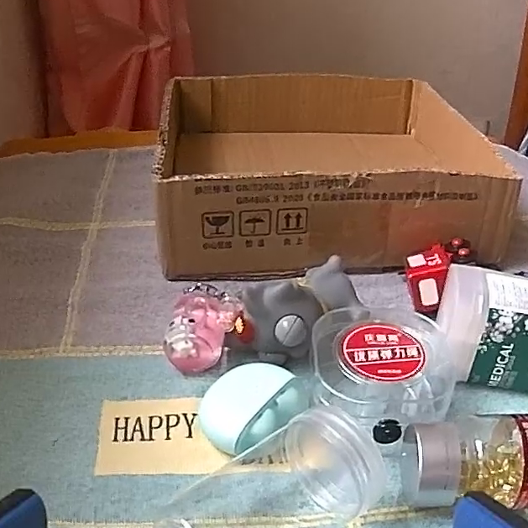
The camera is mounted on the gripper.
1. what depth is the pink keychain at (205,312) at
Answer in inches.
14.1 in
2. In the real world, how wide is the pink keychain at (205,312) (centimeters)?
3.3 cm
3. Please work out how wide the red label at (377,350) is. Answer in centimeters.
4.5 cm
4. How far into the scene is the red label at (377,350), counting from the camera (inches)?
12.5 in
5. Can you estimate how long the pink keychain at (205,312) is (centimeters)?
5.4 cm
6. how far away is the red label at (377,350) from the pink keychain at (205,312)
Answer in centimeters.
10.2 cm
